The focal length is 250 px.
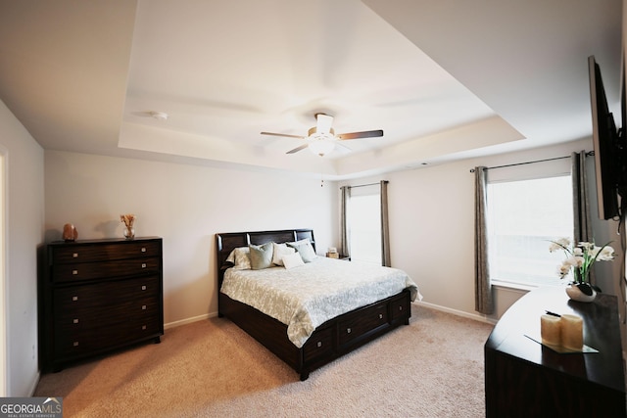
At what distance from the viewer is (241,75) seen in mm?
2027

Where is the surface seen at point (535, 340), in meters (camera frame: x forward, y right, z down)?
(1.37, 1.21, 0.72)

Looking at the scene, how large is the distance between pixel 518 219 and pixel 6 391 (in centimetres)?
524

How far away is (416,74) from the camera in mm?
2023

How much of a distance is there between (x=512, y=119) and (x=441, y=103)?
637mm

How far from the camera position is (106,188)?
3.22m

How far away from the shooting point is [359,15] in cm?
142

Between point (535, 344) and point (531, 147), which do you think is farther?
point (531, 147)

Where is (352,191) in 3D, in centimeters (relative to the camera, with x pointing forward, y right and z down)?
(554, 85, -39)

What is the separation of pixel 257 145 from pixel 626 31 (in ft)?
12.1

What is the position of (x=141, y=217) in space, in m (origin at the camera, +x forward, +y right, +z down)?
(3.46, -2.37, 0.12)

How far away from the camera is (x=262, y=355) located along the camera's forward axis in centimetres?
278

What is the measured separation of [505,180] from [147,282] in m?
4.84

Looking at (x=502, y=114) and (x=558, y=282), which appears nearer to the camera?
(x=502, y=114)

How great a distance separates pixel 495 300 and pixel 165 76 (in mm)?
4647

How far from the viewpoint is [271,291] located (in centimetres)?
284

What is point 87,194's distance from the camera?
3.10m

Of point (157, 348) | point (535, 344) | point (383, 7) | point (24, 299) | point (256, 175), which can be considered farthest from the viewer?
point (256, 175)

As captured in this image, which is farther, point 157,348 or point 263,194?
point 263,194

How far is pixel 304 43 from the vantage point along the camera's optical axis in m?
1.65

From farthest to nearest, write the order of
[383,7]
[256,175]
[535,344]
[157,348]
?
[256,175] > [157,348] > [535,344] > [383,7]

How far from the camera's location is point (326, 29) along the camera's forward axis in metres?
1.54

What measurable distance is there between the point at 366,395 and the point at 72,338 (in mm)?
2988
